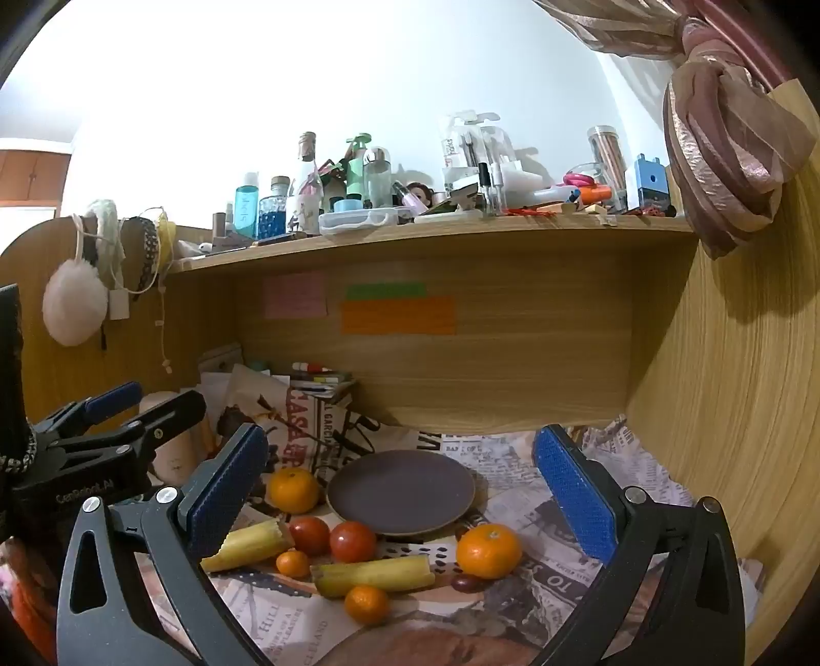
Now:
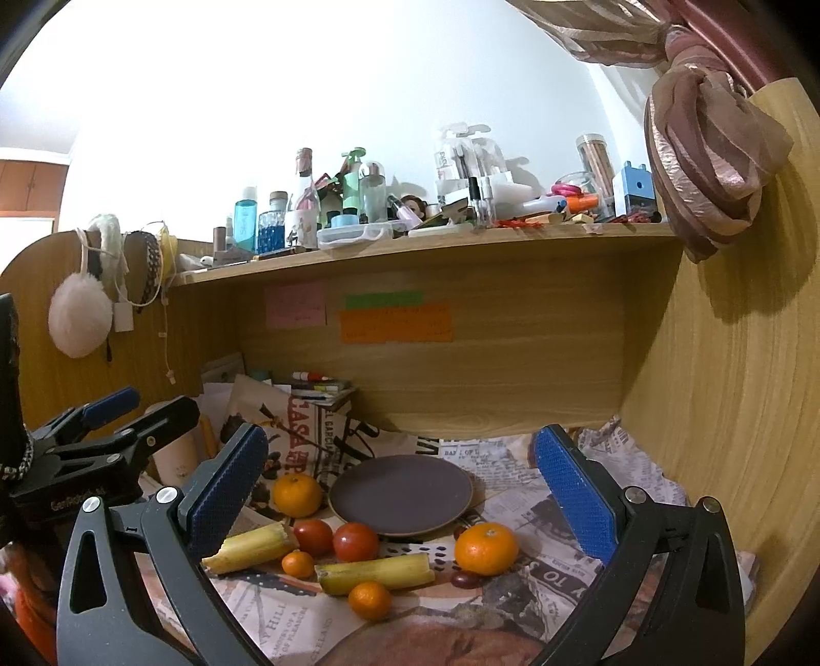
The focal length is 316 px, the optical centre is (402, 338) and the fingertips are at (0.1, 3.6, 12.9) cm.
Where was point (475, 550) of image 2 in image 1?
[477, 552]
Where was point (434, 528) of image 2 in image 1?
[434, 528]
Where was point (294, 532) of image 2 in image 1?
[290, 529]
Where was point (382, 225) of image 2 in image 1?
[387, 210]
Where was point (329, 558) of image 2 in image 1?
[326, 557]
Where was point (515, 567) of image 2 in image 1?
[517, 571]
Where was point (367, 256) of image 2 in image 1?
[371, 242]
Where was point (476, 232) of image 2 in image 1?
[486, 219]
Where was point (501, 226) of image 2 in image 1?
[512, 214]
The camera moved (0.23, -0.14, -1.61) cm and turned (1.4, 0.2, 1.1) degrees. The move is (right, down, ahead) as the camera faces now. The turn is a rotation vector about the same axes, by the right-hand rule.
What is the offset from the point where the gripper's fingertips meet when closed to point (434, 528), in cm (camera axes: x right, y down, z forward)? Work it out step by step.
In image 1: (434, 528)
Lens distortion: too large to triangulate
Estimated depth ≈ 31.1 cm
Right of the camera ≈ 3.7 cm
Down from the camera ≈ 21.6 cm
Offset = (right, down, depth) − fingertips = (3.7, 21.6, 31.1) − (0.1, 3.6, 12.9) = (3.6, 18.0, 18.2) cm
Would closing now pinch that exact spot? no
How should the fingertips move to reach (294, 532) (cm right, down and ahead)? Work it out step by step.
In image 1: (290, 529)
Lens distortion: noticeable, but triangulation still works here
With the camera's turn undone = (290, 529) rotated by (-1.4, -0.2, -1.1) degrees = (291, 542)
Shift in y = 542 − 532 = 10 px
Pixels from centre = 542 − 338 = 204 px
Depth = (focal length × move down − pixels from centre × move ahead) ÷ shift = (316 × (-0.14) − 204 × (-1.61)) ÷ 10 = (-44.24 − (-328.44)) ÷ 10 = 284.2 ÷ 10 = 28.4 cm
Right of the camera ≈ -11.7 cm
Down from the camera ≈ 21.2 cm
Offset = (right, down, depth) − fingertips = (-11.7, 21.2, 28.4) − (0.1, 3.6, 12.9) = (-11.8, 17.6, 15.5) cm
Would closing now pinch that exact spot? no
